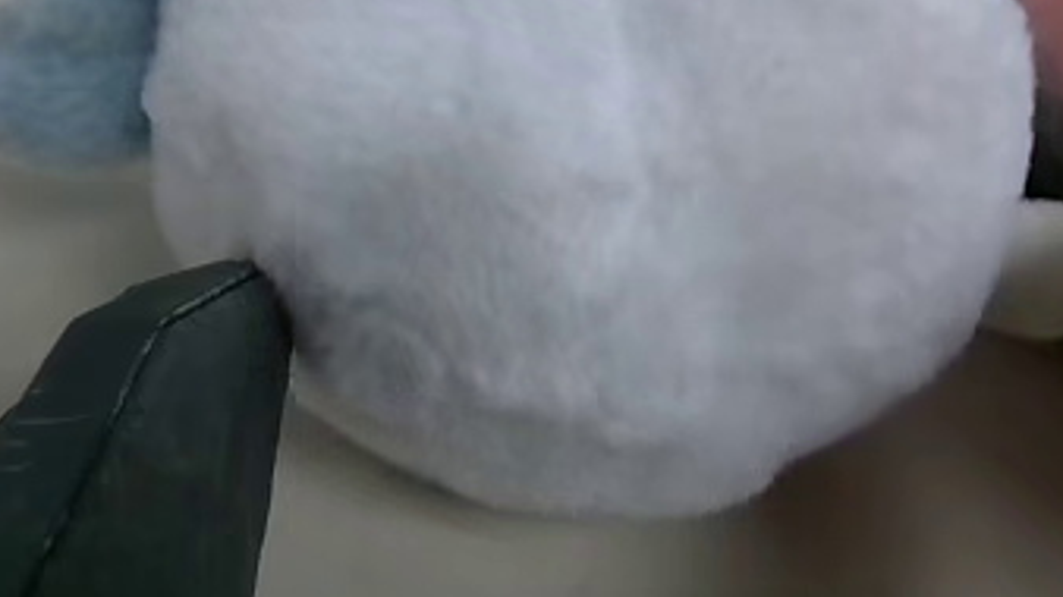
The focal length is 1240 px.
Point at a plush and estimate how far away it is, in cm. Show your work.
Position in the image: (592, 61)
Edge pixels: (162, 225), (1024, 15)
Apparent size = √((1024 − 162)² + (225 − 15)²) = 887 px
Real size ≈ 7.2 cm
Depth = focal length × real size / apparent size = 1240 × 7.2 / 887 = 10.1 cm
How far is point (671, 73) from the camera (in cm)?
9.3
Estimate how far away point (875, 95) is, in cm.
9.4
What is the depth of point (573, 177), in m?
0.090
